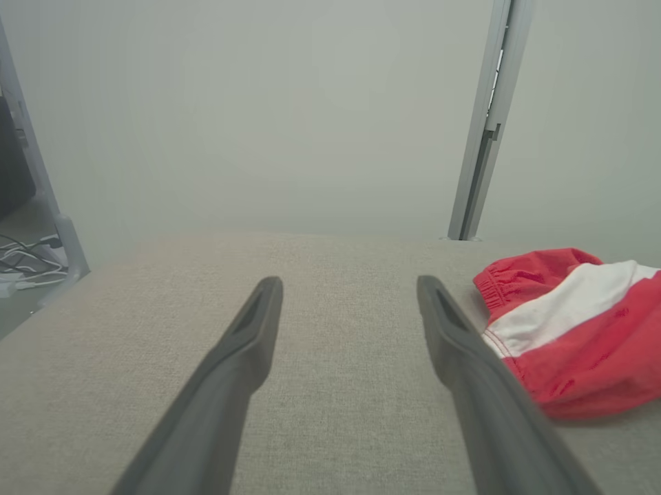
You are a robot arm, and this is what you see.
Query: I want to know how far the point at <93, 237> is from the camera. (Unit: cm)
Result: About 91.1 cm
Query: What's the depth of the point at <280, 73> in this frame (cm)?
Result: About 68.4 cm
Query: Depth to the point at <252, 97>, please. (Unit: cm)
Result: About 71.0 cm
